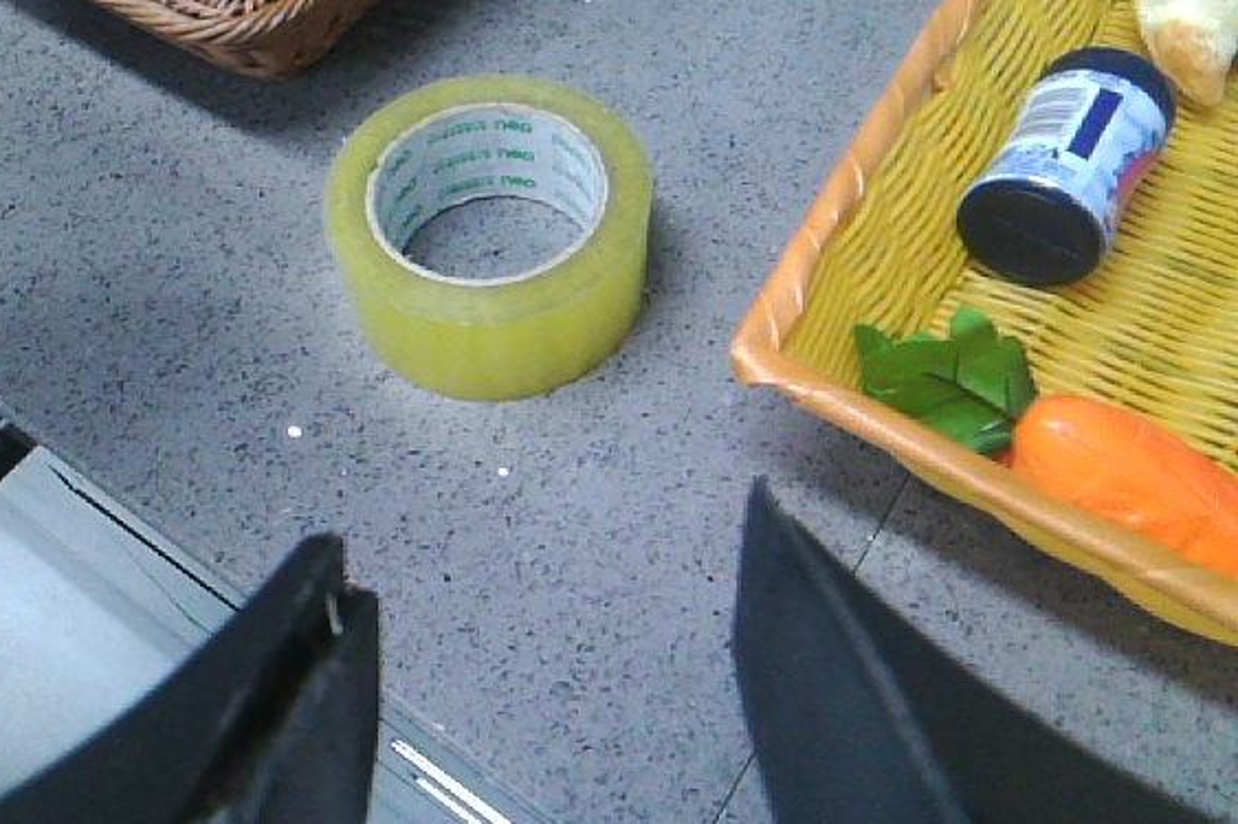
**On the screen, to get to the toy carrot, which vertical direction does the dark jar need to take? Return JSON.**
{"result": "down"}

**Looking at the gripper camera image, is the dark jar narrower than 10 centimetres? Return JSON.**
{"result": true}

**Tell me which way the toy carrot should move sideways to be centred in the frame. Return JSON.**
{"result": "left"}

